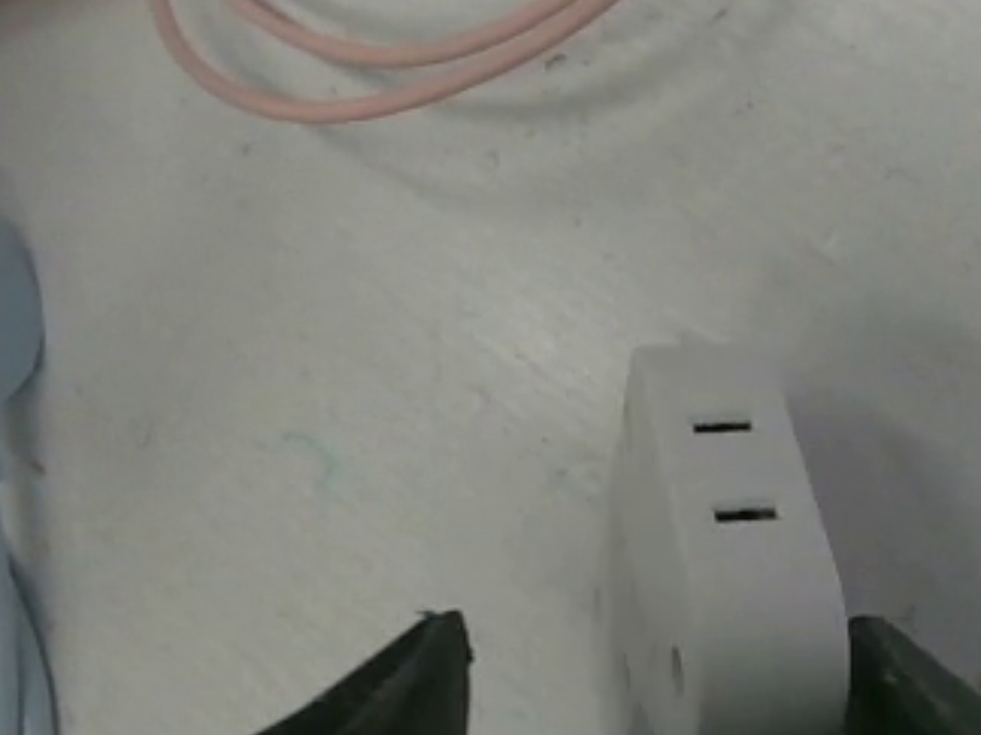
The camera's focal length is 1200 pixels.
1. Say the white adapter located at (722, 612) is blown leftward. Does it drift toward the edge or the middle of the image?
the middle
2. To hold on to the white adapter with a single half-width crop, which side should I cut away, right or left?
left
